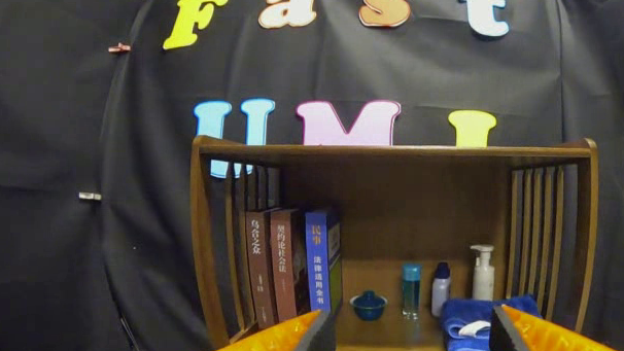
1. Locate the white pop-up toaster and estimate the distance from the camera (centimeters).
I can't find the white pop-up toaster in this picture.
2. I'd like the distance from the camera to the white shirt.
I don't see the white shirt anywhere in the frame.
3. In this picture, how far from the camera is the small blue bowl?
Looks like 61.1 centimeters.
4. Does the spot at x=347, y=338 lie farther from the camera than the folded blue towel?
yes
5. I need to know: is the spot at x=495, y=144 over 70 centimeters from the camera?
yes
